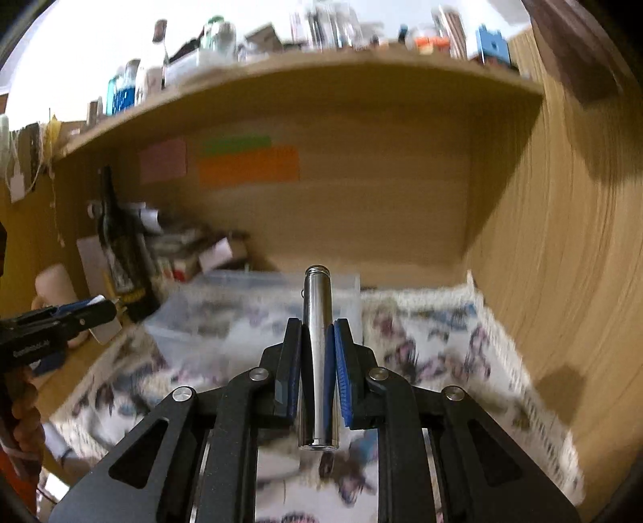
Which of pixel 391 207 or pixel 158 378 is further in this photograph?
pixel 391 207

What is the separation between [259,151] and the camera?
1.348 ft

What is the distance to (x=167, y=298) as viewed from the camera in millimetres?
422

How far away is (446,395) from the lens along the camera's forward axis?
0.062 metres

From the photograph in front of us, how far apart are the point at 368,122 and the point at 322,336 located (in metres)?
0.385

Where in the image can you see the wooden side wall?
[562,241]

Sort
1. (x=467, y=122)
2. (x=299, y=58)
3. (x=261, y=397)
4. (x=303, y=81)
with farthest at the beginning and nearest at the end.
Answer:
(x=467, y=122)
(x=303, y=81)
(x=299, y=58)
(x=261, y=397)

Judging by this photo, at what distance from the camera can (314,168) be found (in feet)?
1.354

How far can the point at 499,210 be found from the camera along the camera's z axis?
281 millimetres

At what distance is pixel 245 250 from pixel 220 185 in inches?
5.56

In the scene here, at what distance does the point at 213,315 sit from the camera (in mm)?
397

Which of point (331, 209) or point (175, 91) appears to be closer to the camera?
point (175, 91)

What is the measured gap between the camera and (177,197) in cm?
46.6

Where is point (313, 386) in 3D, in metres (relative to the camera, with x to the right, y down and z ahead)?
(-0.001, 0.047, 0.091)

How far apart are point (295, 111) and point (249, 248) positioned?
28.0cm

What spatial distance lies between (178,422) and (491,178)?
0.431 metres

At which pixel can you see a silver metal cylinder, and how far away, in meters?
[318, 341], 0.107 meters

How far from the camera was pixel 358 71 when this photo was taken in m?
0.186

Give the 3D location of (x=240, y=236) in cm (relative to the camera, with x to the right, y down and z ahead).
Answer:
(-14.6, -5.9, 47.0)
